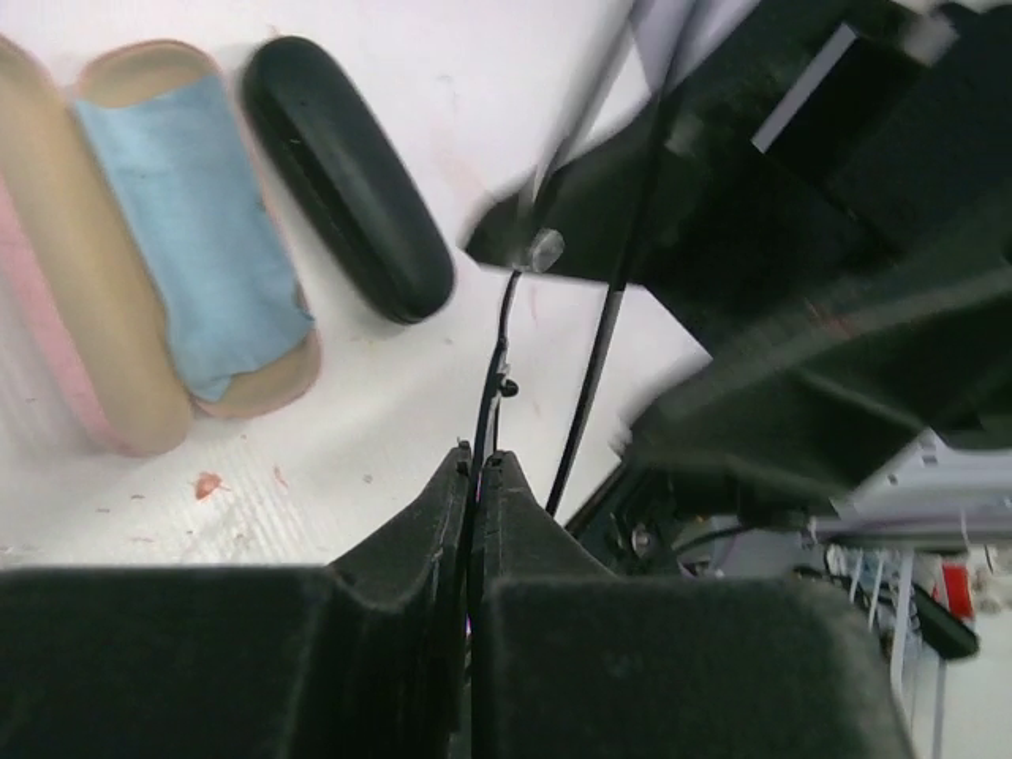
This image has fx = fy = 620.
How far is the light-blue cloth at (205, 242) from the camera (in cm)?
26.4
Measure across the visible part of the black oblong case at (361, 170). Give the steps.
Real span ≈ 6.1 cm
Endpoints: (302, 208), (394, 150)
Span in the image = √((394 − 302)² + (208 − 150)²) = 109 px
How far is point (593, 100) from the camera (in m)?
0.589
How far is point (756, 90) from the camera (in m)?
0.146
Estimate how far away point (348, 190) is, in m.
0.313
